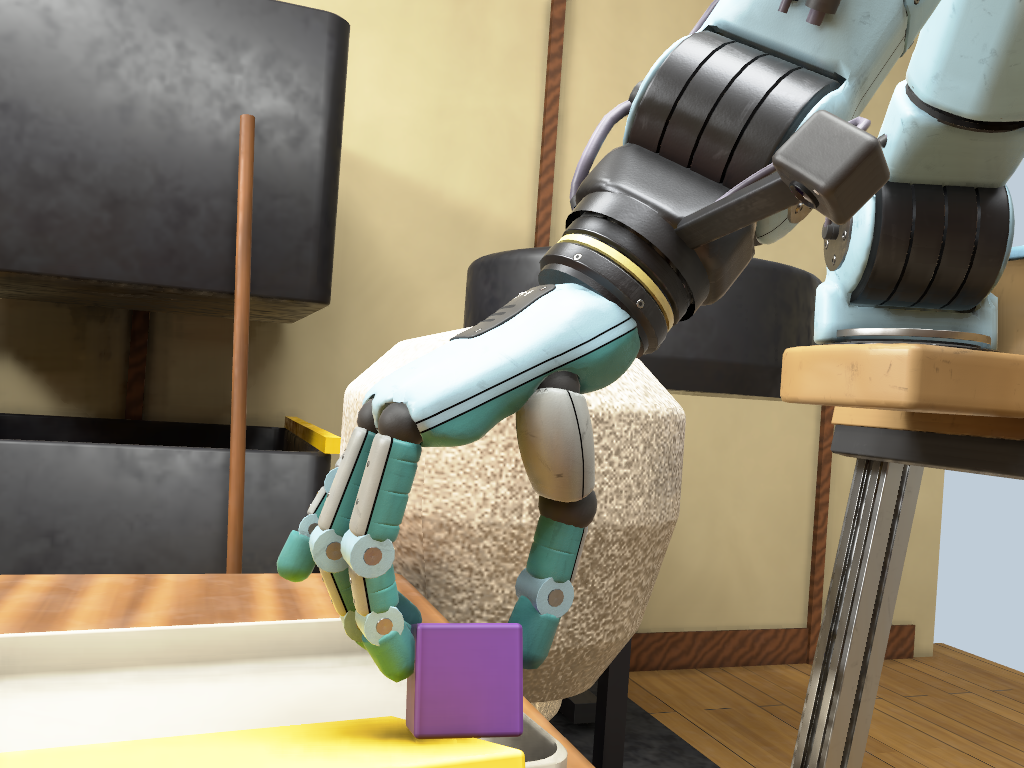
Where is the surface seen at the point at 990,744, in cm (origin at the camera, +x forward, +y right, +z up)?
(236.2, 129.2, -97.4)

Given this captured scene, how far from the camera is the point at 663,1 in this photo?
2.792 metres

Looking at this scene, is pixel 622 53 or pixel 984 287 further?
pixel 622 53

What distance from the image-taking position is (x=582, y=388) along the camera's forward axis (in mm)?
331

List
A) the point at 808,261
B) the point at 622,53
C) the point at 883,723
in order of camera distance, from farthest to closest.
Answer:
the point at 808,261
the point at 622,53
the point at 883,723

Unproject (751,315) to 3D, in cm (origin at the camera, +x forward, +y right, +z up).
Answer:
(140.4, 38.4, 11.0)

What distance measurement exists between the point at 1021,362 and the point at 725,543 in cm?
230.1

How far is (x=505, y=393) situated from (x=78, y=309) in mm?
2229

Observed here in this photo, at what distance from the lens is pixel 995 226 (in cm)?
68.6

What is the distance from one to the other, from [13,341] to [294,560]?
7.178 feet

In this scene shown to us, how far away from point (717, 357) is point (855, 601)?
555 millimetres

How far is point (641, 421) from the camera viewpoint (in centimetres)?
75.4

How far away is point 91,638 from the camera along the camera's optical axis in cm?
42.3

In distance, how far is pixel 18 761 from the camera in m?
0.292

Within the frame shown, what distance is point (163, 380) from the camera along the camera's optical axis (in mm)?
2305

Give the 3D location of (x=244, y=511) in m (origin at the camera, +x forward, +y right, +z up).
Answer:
(1.583, -0.484, -0.231)

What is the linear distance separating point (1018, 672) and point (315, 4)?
318.0cm

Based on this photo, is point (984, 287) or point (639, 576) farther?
point (639, 576)

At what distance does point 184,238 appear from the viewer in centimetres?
156.1

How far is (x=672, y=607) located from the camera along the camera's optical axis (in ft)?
9.301

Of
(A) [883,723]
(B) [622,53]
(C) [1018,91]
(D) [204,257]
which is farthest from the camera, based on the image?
(B) [622,53]

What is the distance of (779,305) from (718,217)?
1178 mm

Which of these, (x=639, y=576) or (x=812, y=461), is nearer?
(x=639, y=576)
